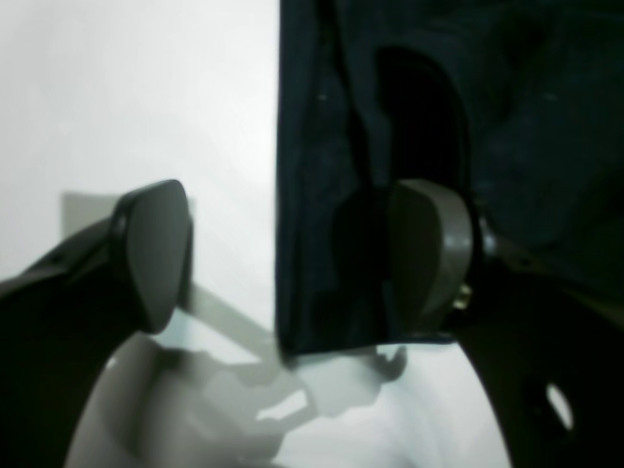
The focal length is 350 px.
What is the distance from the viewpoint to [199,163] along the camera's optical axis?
158mm

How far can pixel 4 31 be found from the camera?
0.446 ft

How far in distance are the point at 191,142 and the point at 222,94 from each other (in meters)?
0.025

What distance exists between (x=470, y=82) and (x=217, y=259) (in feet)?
0.456

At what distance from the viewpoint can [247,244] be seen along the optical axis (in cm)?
16.4

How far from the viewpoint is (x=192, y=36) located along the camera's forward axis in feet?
0.494

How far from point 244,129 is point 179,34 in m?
0.048

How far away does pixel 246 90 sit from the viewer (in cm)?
15.6

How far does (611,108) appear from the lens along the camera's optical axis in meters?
0.176

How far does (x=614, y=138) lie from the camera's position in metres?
0.176

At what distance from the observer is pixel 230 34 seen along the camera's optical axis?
0.498 feet

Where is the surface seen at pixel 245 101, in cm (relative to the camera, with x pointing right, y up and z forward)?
(-3.0, 5.9, 15.6)

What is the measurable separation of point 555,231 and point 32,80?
0.226 meters

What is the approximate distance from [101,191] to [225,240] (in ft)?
0.191

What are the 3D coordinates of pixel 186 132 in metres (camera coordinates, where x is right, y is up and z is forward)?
(-0.056, 0.045, 0.156)

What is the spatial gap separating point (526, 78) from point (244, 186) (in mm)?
140

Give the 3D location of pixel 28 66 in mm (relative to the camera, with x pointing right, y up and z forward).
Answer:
(-117, 69, 140)

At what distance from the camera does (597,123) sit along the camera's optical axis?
0.175 m
